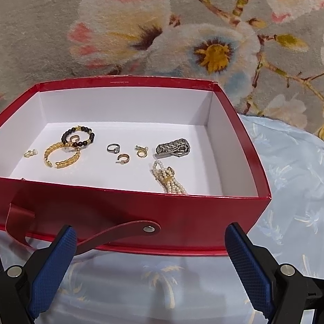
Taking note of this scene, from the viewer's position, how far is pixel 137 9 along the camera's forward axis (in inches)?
11.11

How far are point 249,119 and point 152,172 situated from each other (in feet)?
0.878

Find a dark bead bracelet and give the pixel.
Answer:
(78, 137)

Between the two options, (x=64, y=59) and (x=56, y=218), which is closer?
(x=56, y=218)

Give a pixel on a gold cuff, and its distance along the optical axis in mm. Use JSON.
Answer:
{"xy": [63, 157], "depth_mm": 309}

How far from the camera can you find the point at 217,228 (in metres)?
0.176

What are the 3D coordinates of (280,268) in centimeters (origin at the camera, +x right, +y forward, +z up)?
(4.7, 6.6, -4.1)

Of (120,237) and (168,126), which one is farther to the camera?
(168,126)

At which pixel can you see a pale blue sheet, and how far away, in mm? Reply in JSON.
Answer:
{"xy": [305, 215], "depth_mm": 270}

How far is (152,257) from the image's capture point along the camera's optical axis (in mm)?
204

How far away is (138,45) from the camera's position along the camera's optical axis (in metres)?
0.334

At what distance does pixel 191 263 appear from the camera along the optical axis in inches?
7.94

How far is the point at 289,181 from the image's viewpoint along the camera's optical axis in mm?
317

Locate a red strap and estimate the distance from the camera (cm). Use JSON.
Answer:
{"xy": [116, 233], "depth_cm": 16.7}

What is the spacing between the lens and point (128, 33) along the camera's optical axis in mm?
315

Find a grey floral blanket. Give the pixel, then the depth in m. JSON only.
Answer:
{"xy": [150, 9], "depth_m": 0.286}

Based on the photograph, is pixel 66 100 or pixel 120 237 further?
pixel 66 100

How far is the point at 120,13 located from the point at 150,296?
0.394 metres

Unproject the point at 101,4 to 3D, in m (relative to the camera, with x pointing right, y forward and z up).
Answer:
(-0.095, 0.270, 0.262)

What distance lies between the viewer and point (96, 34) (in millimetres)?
309

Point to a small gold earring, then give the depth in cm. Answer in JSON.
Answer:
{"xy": [30, 154], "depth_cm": 30.7}

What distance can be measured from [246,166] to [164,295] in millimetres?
152

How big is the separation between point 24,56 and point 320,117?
67.2 centimetres
